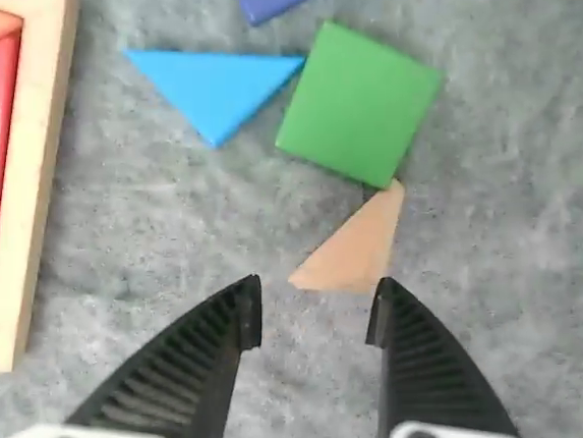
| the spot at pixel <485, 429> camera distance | 78 mm |
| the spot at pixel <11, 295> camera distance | 145 mm |
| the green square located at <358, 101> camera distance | 127 mm |
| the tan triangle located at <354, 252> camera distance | 148 mm |
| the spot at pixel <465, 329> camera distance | 159 mm |
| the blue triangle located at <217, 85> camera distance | 123 mm |
